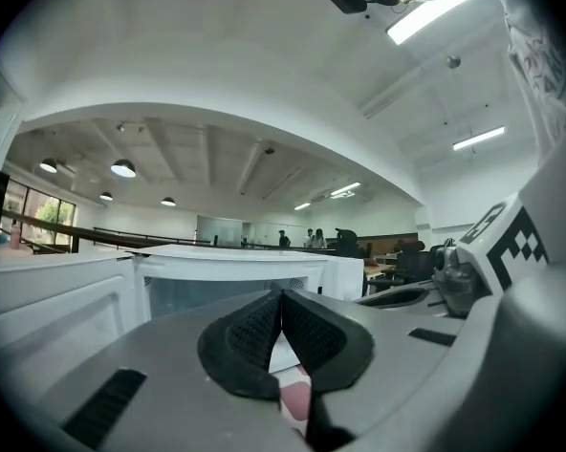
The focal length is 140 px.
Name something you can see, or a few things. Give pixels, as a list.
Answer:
- microwave (223, 274)

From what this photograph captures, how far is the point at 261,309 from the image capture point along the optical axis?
8.3 cm

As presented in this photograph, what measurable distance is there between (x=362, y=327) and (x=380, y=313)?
1.3cm

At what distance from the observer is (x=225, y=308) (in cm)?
7.6

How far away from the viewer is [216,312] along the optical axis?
0.071 m

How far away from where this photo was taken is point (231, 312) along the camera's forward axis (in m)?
0.071

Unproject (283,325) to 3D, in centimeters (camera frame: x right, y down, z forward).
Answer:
(0.1, 8.0, 10.3)

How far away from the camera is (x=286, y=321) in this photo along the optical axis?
0.100 m

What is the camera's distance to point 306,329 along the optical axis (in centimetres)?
7.9

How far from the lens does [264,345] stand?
84 mm

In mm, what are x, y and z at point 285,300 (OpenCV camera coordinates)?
(2, 55, 100)

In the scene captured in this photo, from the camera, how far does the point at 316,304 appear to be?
8.2 centimetres
